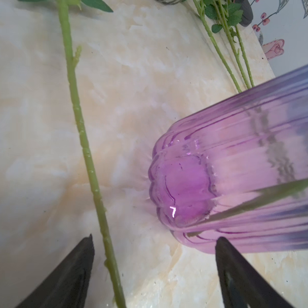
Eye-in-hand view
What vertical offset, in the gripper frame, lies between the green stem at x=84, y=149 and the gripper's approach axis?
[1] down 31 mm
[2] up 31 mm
[2] up 31 mm
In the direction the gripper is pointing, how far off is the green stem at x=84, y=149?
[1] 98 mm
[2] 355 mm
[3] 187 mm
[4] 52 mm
[4] 52 mm
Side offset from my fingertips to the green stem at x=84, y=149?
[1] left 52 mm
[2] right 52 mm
[1] left 52 mm
